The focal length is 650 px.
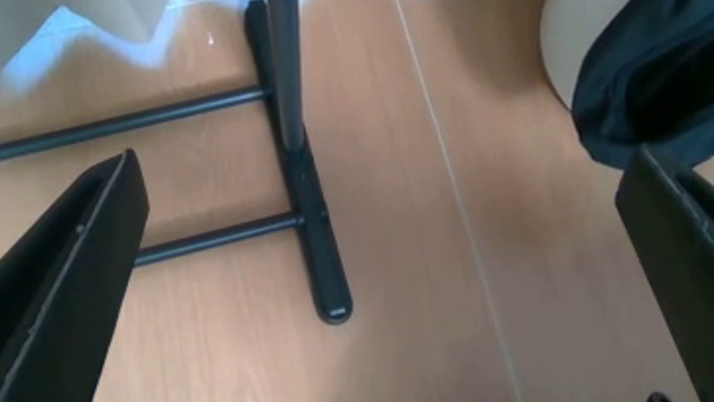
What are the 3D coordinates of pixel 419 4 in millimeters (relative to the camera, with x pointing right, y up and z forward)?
(82, 261, 859)

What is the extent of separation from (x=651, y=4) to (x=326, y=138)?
15.89 inches

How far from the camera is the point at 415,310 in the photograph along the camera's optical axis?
0.750 meters

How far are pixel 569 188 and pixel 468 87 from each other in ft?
0.581

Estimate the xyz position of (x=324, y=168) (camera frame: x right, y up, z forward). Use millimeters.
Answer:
(-40, 40, 788)

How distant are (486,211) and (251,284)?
292 mm

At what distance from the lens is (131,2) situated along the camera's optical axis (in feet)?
2.345

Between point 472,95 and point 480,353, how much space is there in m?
0.320

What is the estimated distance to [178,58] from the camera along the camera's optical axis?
2.684 ft

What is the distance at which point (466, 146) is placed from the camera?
809 mm

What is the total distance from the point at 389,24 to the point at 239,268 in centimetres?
37.1

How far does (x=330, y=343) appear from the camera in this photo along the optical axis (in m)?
0.733

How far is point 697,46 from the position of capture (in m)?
0.512

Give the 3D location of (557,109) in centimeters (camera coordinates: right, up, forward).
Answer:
(25.4, 11.8, 83.0)

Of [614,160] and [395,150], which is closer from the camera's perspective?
[614,160]

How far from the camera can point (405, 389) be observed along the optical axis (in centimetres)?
72.6

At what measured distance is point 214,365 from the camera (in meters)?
0.719

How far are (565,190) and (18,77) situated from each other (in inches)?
27.26

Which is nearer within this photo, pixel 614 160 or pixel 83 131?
pixel 614 160

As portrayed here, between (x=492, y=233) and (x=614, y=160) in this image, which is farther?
(x=492, y=233)

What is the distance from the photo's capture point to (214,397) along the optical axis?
0.710 meters
